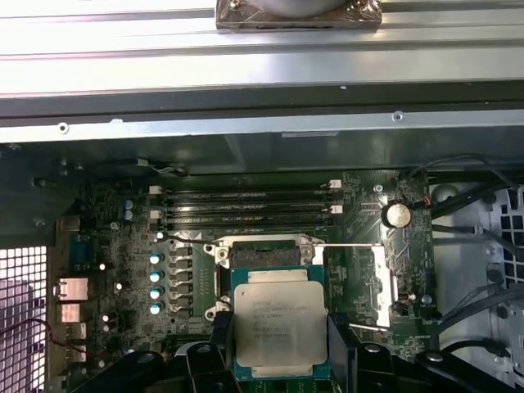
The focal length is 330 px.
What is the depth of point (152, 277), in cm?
26.8
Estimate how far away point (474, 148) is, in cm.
22.0
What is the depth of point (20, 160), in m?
0.184
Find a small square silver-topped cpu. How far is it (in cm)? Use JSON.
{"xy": [279, 315], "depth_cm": 15.2}
